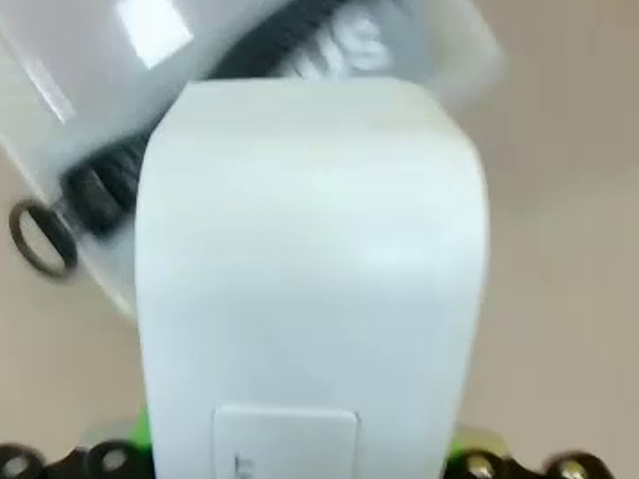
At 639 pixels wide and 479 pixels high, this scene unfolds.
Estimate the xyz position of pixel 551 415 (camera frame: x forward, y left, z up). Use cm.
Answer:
(41.4, -15.9, -12.0)

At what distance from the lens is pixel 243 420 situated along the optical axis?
85 millimetres

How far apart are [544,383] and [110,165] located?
1.014 feet

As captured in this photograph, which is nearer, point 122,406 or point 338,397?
point 338,397

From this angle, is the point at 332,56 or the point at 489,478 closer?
the point at 489,478

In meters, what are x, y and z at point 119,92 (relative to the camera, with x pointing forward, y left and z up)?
(0.332, 0.107, 0.079)

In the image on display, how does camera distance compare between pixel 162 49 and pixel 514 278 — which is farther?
pixel 514 278

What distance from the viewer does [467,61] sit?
0.359 metres

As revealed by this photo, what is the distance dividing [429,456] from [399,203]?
1.51 inches

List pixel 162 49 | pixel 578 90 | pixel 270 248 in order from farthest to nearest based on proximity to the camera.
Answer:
pixel 578 90, pixel 162 49, pixel 270 248

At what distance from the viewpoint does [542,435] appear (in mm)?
416

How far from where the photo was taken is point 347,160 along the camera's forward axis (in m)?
0.080

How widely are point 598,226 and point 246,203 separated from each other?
1.203ft

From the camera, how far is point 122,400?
36.8 centimetres

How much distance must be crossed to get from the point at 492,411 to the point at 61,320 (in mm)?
273

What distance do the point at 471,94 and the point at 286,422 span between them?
31.1cm

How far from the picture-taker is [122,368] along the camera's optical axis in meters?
0.364

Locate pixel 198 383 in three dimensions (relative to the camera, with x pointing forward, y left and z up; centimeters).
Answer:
(8.2, 1.5, -1.9)

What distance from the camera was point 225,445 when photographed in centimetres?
8.7

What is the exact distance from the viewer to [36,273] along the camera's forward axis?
346mm

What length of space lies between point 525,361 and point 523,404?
31 mm

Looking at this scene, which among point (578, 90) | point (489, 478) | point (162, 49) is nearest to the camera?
point (489, 478)

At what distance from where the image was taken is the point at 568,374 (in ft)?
1.342
